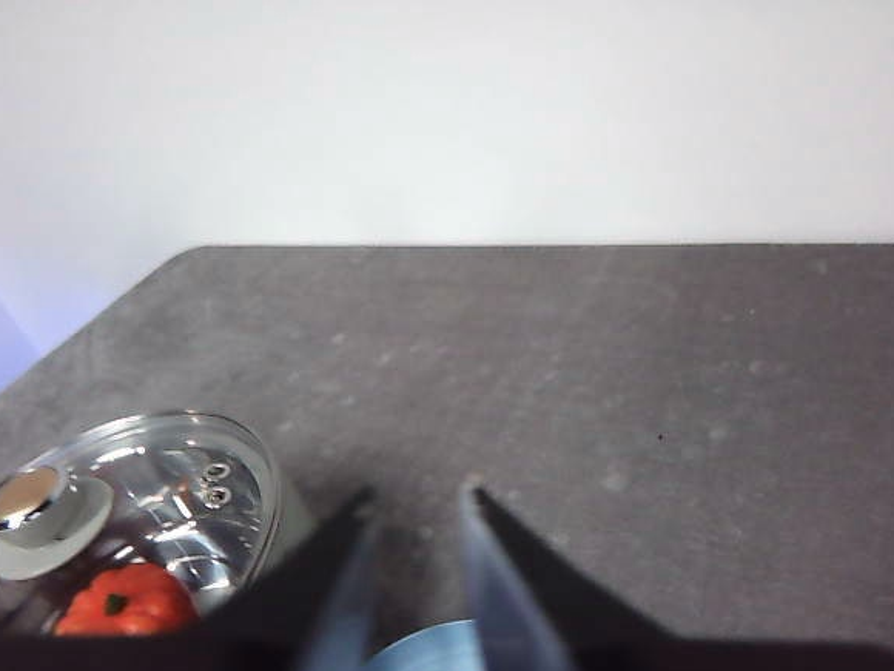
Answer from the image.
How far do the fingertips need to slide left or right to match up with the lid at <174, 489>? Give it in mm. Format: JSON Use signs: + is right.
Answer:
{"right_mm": -169}
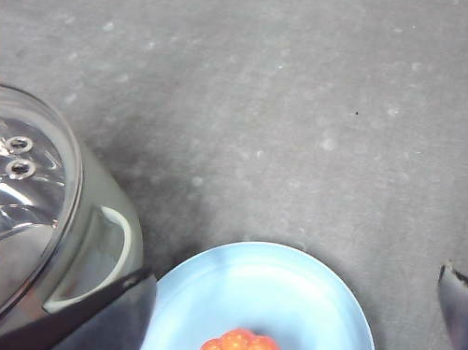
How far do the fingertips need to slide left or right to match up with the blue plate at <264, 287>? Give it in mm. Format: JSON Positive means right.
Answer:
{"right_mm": -28}
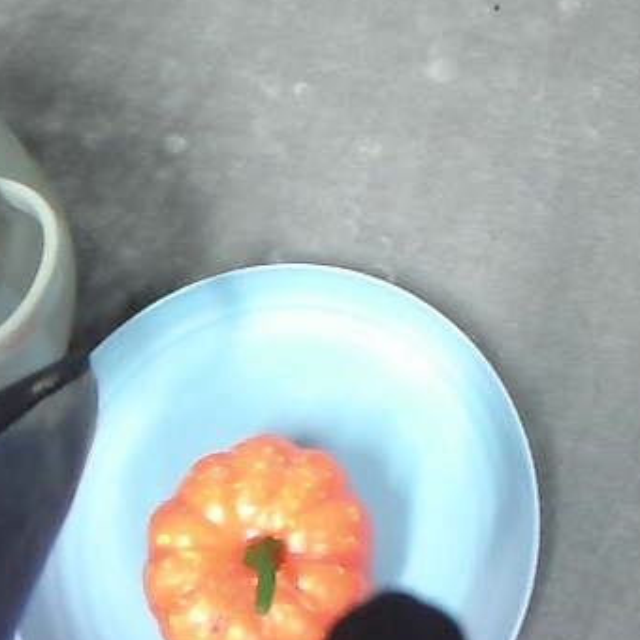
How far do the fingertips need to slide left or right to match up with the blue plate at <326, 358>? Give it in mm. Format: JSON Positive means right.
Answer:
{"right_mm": -24}
